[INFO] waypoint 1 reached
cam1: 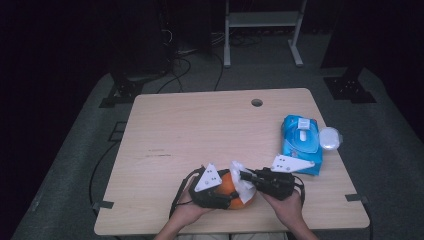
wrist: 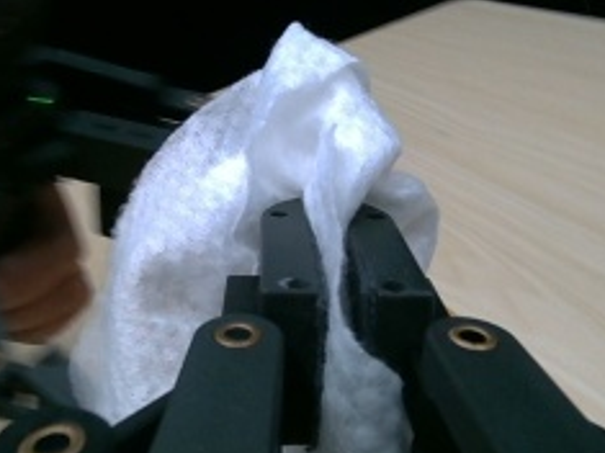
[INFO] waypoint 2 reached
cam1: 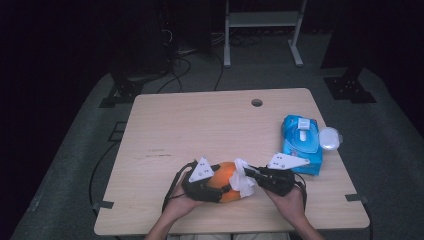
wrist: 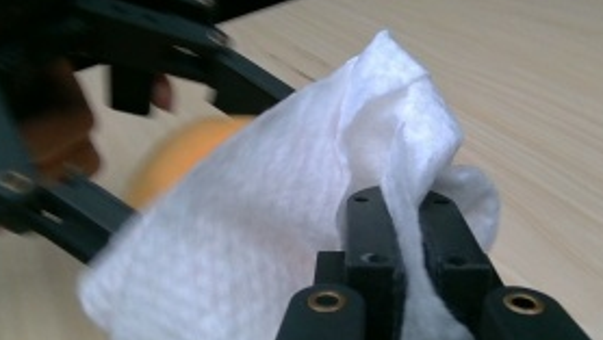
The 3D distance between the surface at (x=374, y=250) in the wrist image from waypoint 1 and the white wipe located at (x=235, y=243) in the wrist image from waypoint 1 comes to 3.0 centimetres.
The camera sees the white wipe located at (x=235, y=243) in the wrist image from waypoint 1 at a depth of 10.5 centimetres.
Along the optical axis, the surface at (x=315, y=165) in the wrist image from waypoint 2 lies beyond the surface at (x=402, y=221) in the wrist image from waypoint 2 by 3.1 centimetres.
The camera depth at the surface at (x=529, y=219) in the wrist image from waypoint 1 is 32.8 centimetres.
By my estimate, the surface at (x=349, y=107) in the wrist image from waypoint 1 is 10.0 centimetres from the camera.
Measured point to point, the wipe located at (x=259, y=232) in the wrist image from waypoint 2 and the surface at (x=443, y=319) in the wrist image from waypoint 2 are 5.6 centimetres apart.
